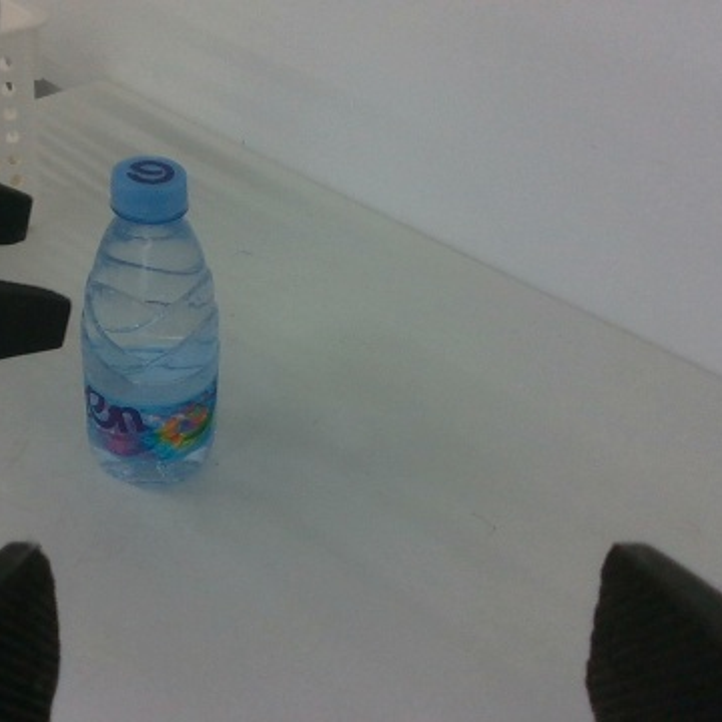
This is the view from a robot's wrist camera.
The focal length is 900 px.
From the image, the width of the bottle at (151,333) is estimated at 60 mm.
